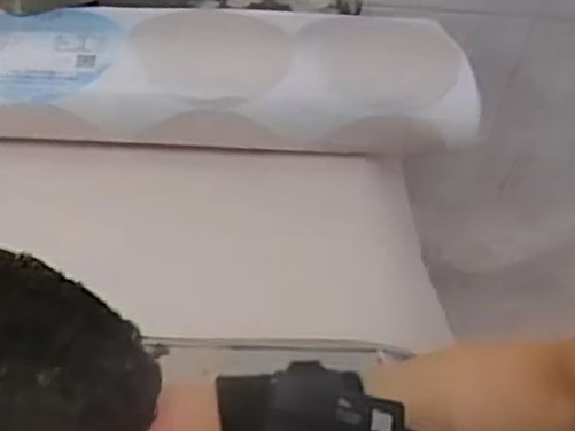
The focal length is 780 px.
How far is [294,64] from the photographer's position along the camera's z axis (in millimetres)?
725

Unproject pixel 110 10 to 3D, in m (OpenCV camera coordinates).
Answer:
(-0.181, -0.210, 0.779)

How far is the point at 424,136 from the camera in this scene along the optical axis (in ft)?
2.48

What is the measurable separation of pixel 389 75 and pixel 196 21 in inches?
7.85

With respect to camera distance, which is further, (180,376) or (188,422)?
(180,376)

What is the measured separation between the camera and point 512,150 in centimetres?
100.0

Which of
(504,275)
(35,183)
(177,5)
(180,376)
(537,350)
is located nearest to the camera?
(537,350)

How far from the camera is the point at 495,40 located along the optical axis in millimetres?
888

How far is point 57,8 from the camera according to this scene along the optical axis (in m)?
0.76

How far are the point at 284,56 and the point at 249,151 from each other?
0.10 metres

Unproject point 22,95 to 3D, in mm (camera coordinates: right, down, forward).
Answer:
(-232, -105, 664)

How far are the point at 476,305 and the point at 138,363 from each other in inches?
23.55

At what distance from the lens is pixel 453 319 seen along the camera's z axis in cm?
89.2

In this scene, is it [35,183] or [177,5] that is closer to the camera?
[35,183]

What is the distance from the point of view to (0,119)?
2.228 ft

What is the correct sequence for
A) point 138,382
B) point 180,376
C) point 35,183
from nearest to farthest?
point 138,382 < point 180,376 < point 35,183

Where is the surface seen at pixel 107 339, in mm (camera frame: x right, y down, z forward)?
(-79, 54, 342)

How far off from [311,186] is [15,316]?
19.54 inches

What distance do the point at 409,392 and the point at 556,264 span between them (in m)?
0.49

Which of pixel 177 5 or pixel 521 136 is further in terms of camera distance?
pixel 521 136

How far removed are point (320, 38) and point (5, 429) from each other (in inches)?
19.74

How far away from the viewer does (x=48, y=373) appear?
35.0 centimetres

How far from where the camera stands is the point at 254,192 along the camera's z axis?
30.28 inches
